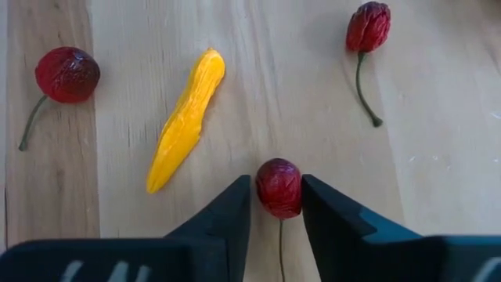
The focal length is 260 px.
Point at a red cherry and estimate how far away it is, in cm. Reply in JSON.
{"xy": [279, 186], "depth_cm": 9.6}
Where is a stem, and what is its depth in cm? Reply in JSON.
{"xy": [280, 238], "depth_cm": 10.7}
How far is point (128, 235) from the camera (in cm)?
11.0
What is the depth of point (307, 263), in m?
0.11
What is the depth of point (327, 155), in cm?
11.1
